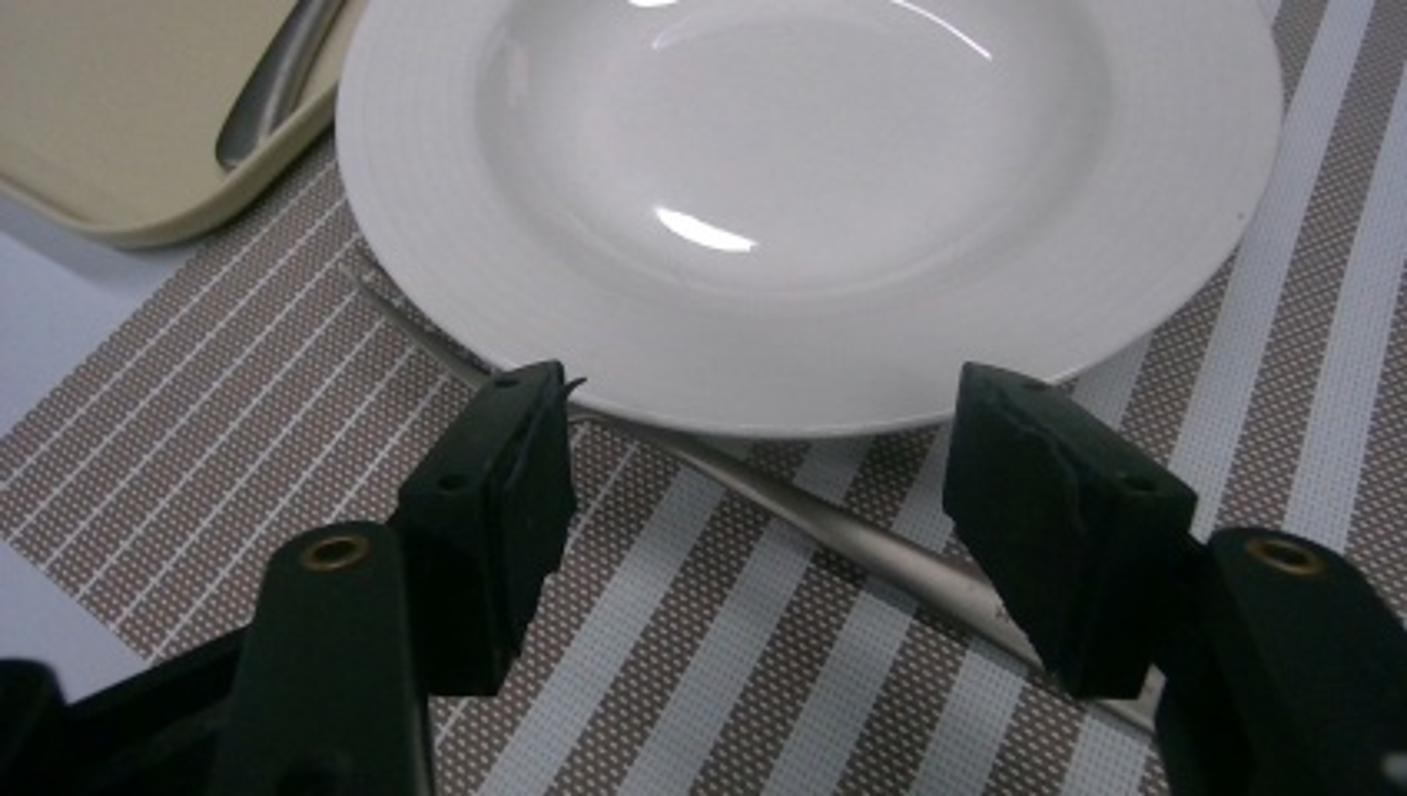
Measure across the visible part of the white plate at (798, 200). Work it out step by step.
Actual size ≈ 18.0 cm
Edge pixels: (356, 218), (1249, 218)
Apparent size = 1249 − 356 = 893 px
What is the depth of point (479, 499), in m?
0.07
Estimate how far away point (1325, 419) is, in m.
0.16
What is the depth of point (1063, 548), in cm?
7.6
